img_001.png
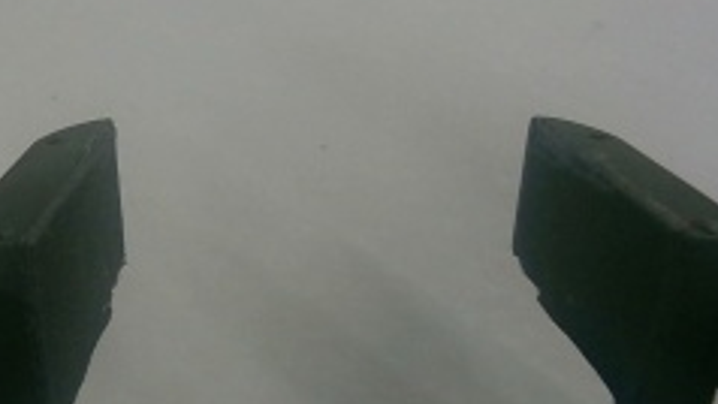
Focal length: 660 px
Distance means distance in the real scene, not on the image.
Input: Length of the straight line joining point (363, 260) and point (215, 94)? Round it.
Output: 6 cm
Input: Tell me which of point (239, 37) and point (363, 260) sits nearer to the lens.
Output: Point (363, 260)
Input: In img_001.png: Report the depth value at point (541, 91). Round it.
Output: 17 cm
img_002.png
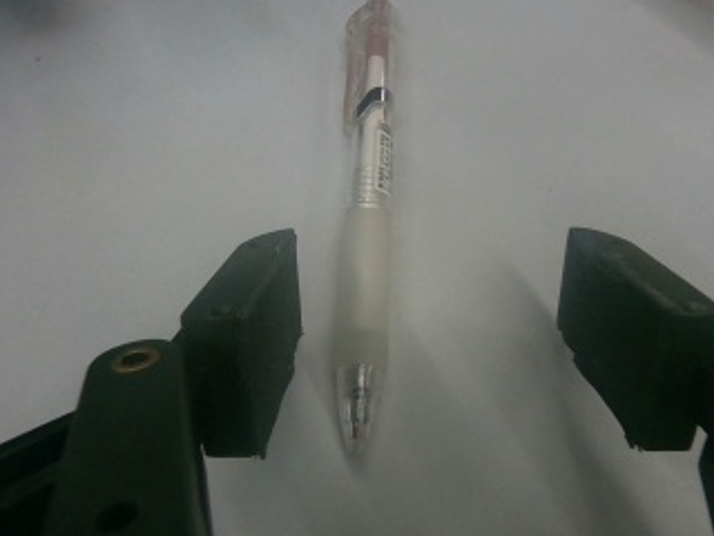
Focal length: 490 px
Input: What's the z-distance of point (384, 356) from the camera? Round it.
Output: 11 cm
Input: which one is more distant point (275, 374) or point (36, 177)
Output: Point (36, 177)
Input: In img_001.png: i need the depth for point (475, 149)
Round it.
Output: 16 cm
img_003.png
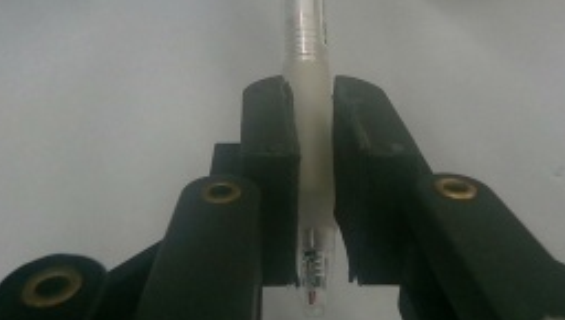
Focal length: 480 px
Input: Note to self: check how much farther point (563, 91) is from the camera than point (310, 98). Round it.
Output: 8 cm
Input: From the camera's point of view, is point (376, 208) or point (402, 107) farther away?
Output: Point (402, 107)
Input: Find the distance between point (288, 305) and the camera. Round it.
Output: 14 cm
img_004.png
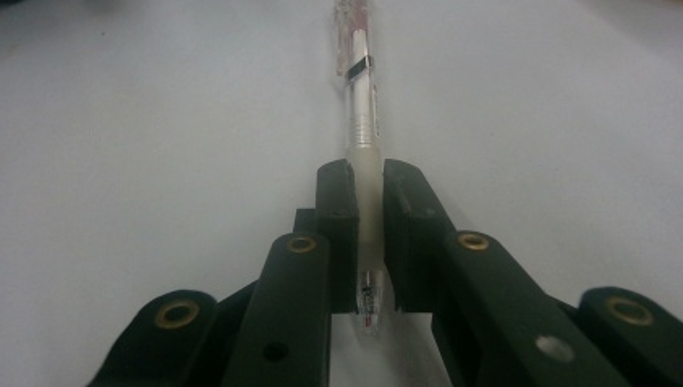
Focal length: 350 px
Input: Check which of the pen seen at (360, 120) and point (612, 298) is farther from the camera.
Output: The pen seen at (360, 120)
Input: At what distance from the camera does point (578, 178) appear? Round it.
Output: 11 cm
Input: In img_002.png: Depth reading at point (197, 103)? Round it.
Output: 16 cm
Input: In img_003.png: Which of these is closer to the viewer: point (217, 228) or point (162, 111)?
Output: Point (217, 228)
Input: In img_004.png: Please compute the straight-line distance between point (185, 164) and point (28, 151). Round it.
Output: 6 cm
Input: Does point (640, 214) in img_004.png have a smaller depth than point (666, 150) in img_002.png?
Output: Yes
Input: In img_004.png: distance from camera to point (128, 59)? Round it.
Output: 15 cm
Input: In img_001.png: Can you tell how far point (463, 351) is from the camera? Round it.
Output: 13 cm
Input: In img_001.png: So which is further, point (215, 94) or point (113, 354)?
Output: Point (215, 94)
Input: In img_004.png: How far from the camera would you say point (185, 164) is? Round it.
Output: 12 cm
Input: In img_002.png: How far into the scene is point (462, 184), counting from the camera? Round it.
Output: 13 cm
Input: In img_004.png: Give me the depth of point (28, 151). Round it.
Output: 13 cm
